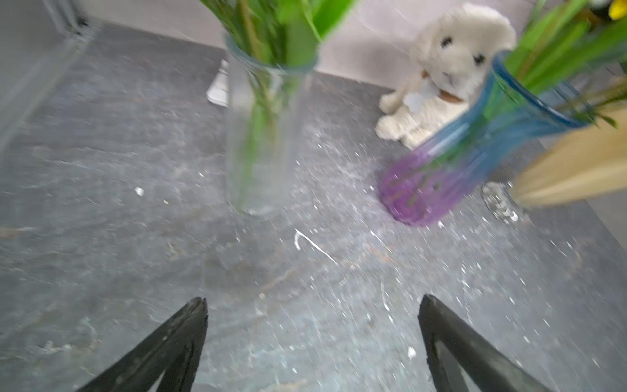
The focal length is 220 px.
Say how far the tool tip is from the white plush dog @ (450, 68). Approx. 0.374 metres
